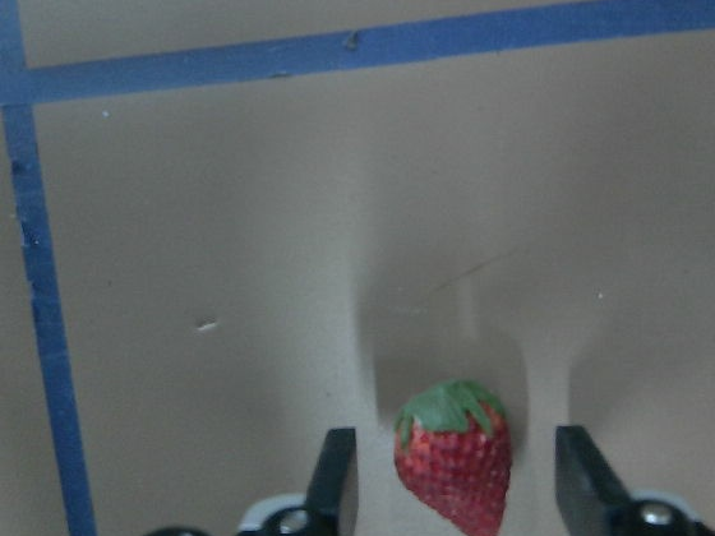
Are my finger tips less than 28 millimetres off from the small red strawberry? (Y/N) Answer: Y
